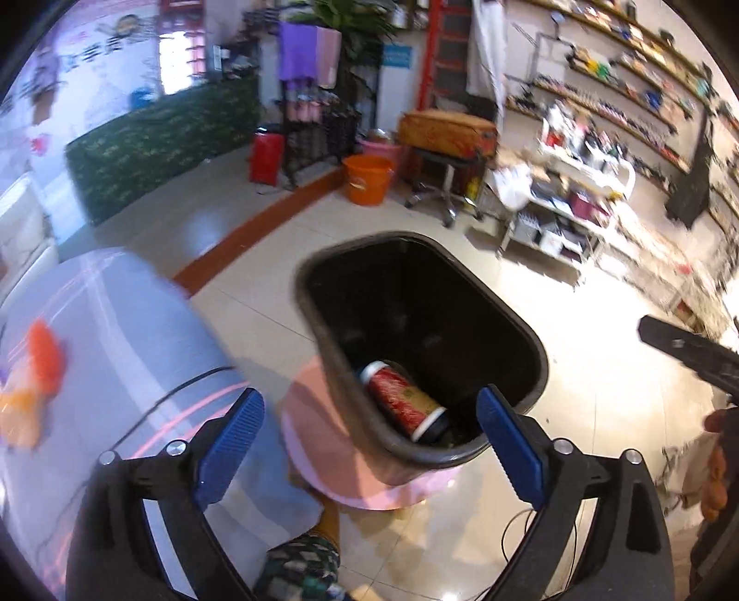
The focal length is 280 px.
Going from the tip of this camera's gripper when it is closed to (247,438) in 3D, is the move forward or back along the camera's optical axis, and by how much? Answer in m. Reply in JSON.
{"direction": "back", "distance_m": 0.042}

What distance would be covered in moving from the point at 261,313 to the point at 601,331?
5.180 ft

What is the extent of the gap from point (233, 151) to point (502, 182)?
229.5 cm

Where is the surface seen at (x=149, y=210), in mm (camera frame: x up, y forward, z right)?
(665, 1361, -1467)

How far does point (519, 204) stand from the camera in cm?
113.4

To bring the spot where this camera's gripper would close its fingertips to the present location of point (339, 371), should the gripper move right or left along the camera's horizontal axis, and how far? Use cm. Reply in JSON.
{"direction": "left", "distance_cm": 2.7}

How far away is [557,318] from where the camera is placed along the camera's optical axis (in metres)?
1.110

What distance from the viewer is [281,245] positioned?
1.331 meters

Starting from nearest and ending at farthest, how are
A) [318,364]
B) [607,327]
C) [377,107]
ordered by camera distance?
[318,364]
[607,327]
[377,107]

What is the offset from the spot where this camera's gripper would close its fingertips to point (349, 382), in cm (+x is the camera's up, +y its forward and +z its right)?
(-2.4, 10.1, -1.8)

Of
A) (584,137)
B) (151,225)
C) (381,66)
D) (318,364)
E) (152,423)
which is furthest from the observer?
(381,66)

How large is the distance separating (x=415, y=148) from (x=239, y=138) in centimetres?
182.5

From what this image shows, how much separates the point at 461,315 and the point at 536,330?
0.901 m

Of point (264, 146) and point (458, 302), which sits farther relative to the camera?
point (264, 146)

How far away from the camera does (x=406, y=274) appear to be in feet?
1.364

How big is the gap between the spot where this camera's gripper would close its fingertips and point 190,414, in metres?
0.137

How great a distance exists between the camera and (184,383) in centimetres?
17.5

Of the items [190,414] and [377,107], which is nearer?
[190,414]

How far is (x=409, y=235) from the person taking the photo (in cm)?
38.9

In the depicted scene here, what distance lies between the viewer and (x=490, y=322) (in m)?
0.319

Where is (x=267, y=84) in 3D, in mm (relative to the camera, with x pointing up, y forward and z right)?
(2171, 1931, -997)

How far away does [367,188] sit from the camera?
5.069 feet

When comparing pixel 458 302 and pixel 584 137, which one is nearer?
pixel 458 302

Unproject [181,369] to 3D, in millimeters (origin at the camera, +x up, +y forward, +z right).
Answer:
(-46, 182, -148)

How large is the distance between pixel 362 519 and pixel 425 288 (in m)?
0.607

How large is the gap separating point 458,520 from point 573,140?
1.600 meters

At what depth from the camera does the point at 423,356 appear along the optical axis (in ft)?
1.559
